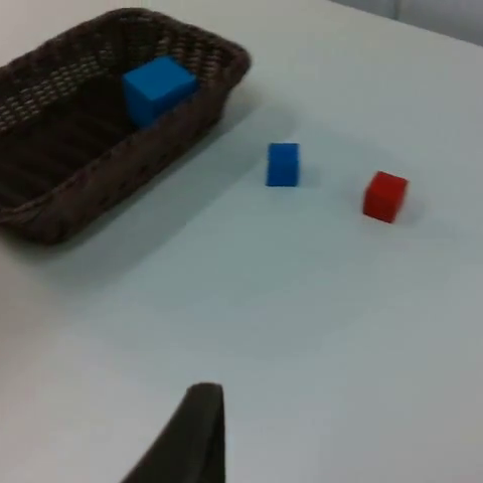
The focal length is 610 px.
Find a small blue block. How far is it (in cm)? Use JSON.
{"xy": [281, 164], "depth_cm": 54.8}
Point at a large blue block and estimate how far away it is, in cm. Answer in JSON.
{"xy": [159, 88], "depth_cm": 56.0}
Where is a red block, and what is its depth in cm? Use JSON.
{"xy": [385, 195], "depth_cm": 51.5}
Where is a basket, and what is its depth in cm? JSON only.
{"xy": [49, 214], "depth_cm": 46.5}
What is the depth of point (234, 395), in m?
0.425
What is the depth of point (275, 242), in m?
0.520
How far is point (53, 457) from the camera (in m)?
0.400
